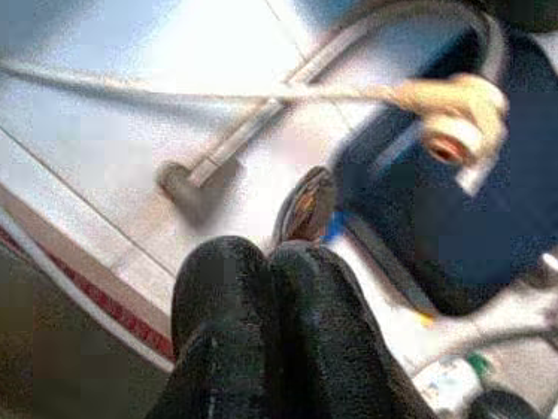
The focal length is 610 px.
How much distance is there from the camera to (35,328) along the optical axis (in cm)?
46.7

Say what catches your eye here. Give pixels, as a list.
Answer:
- spoon bowl (308, 208)

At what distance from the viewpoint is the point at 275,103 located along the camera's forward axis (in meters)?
0.56

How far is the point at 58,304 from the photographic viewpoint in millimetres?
468

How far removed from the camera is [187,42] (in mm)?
523

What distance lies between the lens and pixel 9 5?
445mm

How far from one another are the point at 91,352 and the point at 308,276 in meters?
0.46

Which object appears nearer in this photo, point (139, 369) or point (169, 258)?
point (139, 369)

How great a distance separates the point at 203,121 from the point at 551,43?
40.8cm

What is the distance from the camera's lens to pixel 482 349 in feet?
2.75

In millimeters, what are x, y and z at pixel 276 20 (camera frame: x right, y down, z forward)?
(-4, -169, 556)

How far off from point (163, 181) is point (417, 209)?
264 millimetres

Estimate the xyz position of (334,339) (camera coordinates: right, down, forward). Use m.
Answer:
(0.006, 0.015, 0.070)

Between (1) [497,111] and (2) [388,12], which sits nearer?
(1) [497,111]

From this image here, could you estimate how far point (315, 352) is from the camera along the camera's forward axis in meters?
0.07

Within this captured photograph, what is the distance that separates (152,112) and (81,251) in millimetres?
145

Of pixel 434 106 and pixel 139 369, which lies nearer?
pixel 434 106

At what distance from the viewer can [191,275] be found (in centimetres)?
8.9
